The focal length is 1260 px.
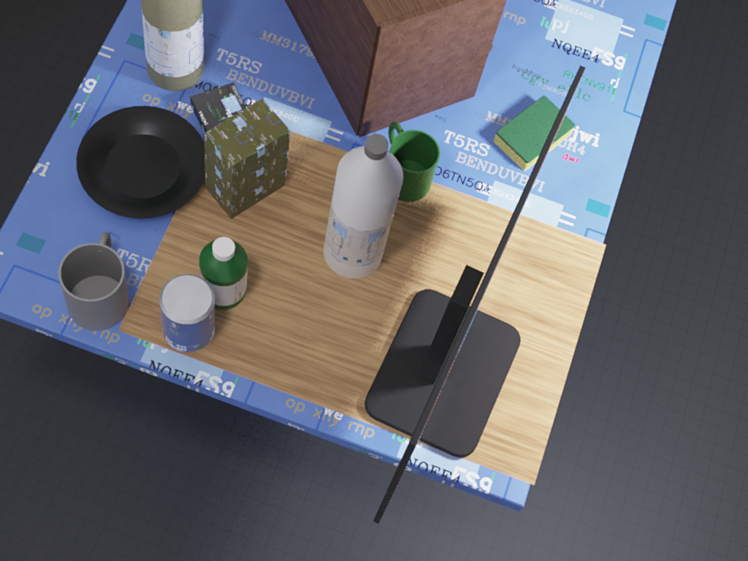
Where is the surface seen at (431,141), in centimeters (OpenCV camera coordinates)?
(8.5, -20.7, 187.2)

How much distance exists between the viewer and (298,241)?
6.131 ft

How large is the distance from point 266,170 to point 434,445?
0.460 m

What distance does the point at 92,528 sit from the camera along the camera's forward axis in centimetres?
241.4

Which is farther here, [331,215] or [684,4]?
[684,4]

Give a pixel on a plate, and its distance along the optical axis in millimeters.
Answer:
[141,162], 1890 millimeters

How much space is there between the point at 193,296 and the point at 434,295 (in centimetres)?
36.5

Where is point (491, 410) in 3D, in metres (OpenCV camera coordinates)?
(0.166, 0.183, 1.781)

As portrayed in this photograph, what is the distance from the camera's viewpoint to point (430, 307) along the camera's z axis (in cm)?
183.7

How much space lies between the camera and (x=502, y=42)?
2.064 metres

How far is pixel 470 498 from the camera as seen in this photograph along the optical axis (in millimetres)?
2524

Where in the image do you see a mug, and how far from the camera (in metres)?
[415, 158], 1.937 metres

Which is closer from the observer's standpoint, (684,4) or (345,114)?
(345,114)

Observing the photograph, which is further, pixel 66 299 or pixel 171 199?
pixel 171 199

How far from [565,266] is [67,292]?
73.4 cm

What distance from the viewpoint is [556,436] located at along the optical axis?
2600 mm

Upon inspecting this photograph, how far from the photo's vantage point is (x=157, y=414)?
252.3cm

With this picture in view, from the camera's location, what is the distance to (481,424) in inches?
69.70

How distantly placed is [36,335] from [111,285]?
831 mm
